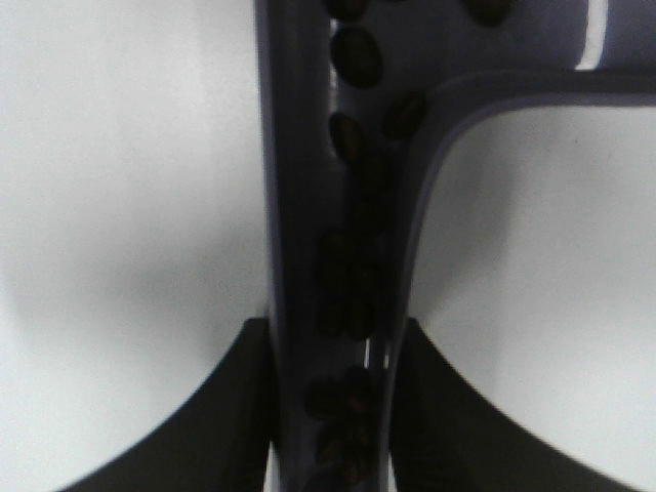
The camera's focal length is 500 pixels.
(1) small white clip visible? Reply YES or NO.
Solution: NO
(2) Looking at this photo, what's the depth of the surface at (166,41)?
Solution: 0.106m, roughly.
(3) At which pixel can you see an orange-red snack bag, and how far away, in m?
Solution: I can't find the orange-red snack bag in this picture.
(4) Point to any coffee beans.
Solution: (356,56)
